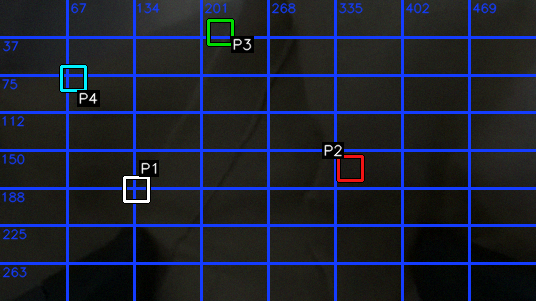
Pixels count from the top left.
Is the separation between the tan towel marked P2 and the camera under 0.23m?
yes

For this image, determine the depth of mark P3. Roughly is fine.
0.11m

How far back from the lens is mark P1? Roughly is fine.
0.11m

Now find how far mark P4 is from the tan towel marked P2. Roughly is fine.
0.07m

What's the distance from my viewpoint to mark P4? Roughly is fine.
0.11m

